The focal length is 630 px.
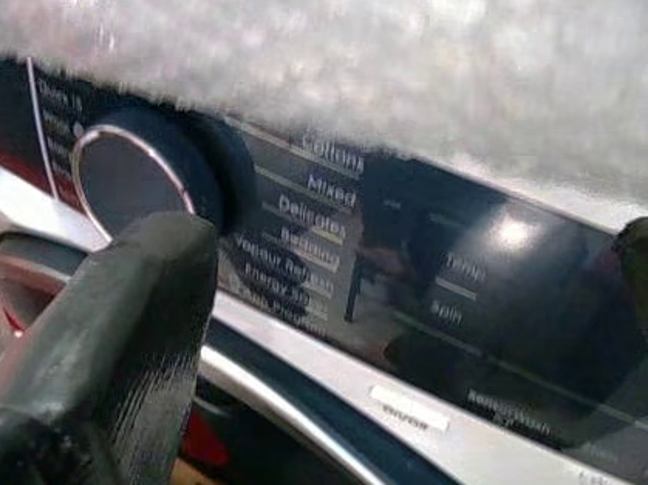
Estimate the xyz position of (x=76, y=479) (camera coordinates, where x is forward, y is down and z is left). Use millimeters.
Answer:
(59, 22, 23)

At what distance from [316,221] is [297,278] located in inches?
1.39

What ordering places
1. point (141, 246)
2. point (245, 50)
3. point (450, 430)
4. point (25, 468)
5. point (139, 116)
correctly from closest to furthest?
point (25, 468), point (141, 246), point (245, 50), point (139, 116), point (450, 430)

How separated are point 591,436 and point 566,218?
0.10 meters

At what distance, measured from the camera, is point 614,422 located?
178mm

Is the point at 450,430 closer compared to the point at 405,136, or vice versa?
the point at 405,136

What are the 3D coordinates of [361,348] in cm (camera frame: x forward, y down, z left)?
(22.4, 3.8, -1.3)

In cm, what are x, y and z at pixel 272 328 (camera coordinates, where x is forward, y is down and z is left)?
(24.7, 3.4, 2.0)

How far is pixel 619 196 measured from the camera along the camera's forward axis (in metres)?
0.10

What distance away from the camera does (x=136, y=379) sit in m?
0.07

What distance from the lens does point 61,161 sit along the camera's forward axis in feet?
0.74

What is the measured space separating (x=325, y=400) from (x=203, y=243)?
183 millimetres

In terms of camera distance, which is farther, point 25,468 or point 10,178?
point 10,178

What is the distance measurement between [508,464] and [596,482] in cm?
3.1

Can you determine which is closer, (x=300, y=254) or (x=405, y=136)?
(x=405, y=136)

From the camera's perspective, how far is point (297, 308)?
0.741 ft

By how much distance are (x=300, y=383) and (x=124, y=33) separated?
0.550 ft

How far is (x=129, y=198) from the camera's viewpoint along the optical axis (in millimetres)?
193

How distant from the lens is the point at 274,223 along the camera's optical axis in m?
0.19

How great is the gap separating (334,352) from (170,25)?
0.474ft

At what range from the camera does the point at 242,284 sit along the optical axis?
23.4cm

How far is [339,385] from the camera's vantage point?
251 millimetres

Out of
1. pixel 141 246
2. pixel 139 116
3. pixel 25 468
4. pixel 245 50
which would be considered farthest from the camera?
pixel 139 116
